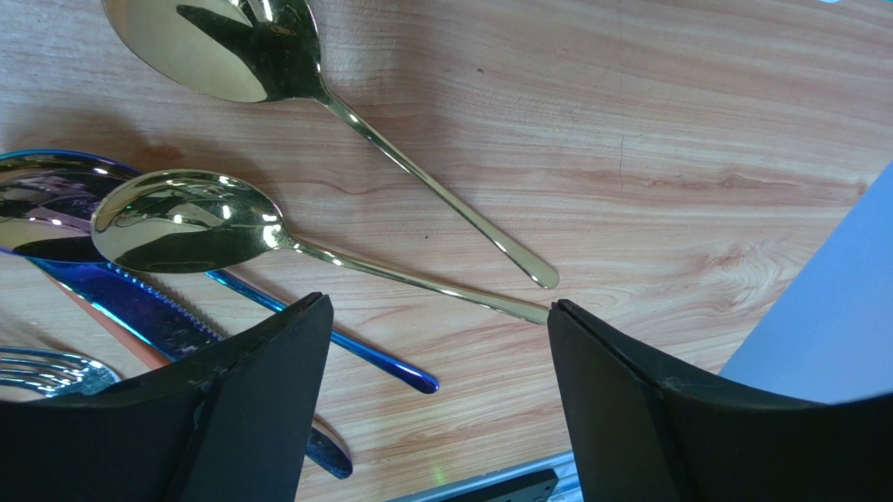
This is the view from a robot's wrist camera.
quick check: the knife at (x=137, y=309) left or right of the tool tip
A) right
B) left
B)
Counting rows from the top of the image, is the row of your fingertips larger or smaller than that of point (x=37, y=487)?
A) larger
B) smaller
B)
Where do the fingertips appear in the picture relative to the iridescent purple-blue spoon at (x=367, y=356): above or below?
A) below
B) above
B)
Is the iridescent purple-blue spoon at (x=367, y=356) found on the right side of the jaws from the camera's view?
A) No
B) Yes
A)
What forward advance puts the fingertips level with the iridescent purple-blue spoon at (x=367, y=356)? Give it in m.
0.017 m
